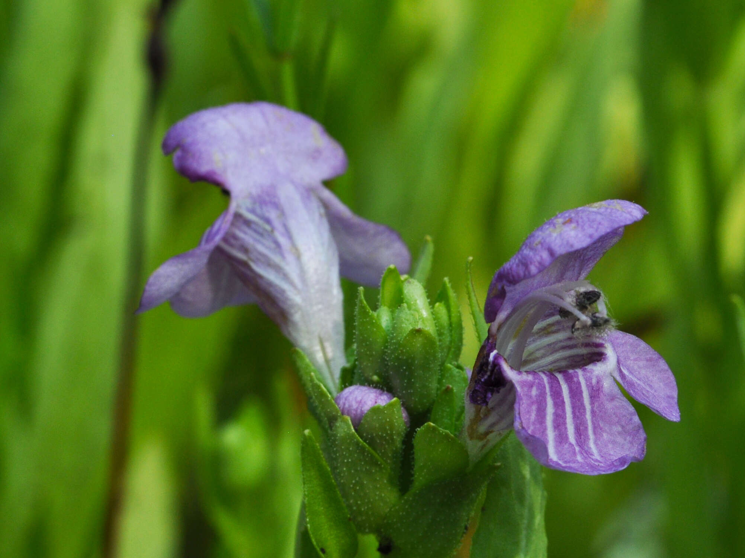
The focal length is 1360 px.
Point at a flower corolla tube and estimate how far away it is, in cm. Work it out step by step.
Position in the image: (273, 229)
Edges: (216, 107), (335, 386)
Size in the image = sqrt((335 - 216)^2 + (386 - 107)^2) = 303 px
True size ≈ 2.7 cm
Distance = focal length * true size / size in the image = 1360 * 2.7 / 303 = 12.1 cm
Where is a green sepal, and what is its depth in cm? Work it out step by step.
Position in the image: (348, 456)
Edges: (296, 350), (381, 521)
Size in the image = sqrt((381 - 296)^2 + (521 - 350)^2) = 191 px
True size ≈ 1.5 cm
Distance = focal length * true size / size in the image = 1360 * 1.5 / 191 = 10.7 cm
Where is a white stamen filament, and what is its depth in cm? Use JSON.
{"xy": [535, 315], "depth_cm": 10.7}
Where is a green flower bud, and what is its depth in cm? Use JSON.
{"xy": [415, 367], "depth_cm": 10.5}
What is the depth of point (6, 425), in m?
0.17
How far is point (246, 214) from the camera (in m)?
0.12
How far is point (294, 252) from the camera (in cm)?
12.1
